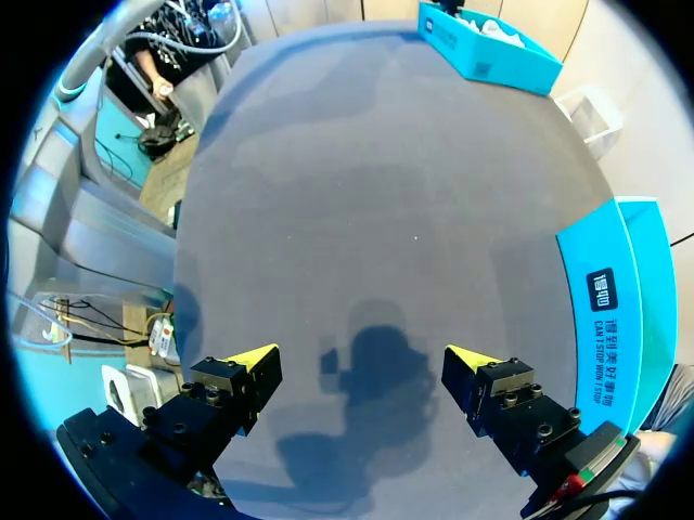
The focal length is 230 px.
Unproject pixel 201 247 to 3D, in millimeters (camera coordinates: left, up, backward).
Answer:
(264, 31, -306)

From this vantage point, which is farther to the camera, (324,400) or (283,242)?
(283,242)

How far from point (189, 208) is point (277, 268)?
242mm

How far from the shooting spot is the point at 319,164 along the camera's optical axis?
1.054 feet

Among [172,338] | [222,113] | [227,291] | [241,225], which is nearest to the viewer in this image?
[227,291]

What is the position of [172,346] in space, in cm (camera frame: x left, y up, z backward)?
(80.5, -33.9, -67.6)

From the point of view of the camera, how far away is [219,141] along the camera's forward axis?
0.362m

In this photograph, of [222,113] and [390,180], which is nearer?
[390,180]

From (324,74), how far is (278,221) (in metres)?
0.397

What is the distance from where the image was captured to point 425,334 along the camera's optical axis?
25.8 cm

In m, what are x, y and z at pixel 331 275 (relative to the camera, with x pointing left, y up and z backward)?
(0.039, -0.011, -0.282)

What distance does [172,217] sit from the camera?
822 millimetres

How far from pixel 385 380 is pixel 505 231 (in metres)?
0.260

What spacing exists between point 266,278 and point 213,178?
24.2 cm

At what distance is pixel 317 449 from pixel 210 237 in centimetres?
35.4

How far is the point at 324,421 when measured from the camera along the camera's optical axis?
0.788ft

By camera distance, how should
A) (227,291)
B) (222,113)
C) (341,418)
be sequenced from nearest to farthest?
(341,418), (227,291), (222,113)

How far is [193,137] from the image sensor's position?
1.442 meters

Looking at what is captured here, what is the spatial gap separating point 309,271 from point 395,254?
110mm

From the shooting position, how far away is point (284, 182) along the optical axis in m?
0.318

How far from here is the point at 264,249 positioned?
0.971ft

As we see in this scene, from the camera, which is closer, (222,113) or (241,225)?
(241,225)

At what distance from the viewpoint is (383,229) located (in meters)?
0.291
